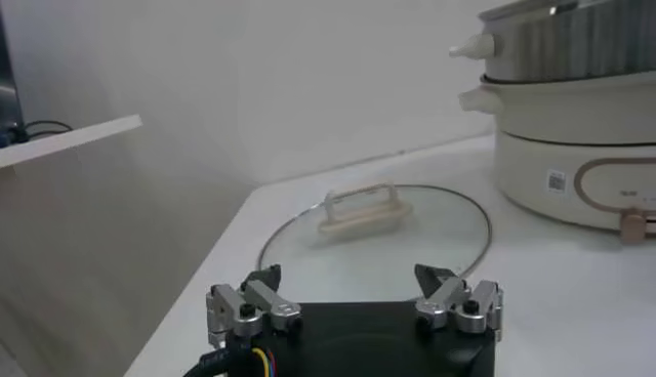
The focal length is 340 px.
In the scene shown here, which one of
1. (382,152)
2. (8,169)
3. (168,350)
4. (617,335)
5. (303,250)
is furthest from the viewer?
(8,169)

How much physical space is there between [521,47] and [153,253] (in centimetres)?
86.6

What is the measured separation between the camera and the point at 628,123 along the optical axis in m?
0.263

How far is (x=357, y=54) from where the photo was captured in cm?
63.8

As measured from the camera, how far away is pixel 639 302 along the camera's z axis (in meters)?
0.245

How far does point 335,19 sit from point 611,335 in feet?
1.958

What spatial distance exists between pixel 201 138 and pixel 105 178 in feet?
0.848

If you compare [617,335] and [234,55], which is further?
[234,55]

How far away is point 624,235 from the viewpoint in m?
0.289

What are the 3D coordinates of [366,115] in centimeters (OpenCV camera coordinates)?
(7.1, -15.4, 68.1)

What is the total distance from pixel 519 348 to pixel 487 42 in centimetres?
28.8

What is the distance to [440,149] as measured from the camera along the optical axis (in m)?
0.667

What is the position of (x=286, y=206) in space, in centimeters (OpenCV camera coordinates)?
(-7.9, 2.6, 59.6)

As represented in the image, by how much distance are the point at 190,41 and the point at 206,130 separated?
0.568 feet

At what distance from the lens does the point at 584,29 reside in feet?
0.845

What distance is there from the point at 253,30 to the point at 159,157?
34.2 cm

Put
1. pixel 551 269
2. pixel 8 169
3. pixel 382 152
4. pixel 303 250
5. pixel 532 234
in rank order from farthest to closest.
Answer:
pixel 8 169 → pixel 382 152 → pixel 303 250 → pixel 532 234 → pixel 551 269

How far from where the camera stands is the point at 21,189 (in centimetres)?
78.4

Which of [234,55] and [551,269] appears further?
[234,55]

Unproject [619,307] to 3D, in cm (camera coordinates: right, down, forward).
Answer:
(21.1, 8.5, 24.4)

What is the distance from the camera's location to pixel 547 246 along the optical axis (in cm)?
32.4

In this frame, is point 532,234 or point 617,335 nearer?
point 617,335

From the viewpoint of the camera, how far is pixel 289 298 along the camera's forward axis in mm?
353
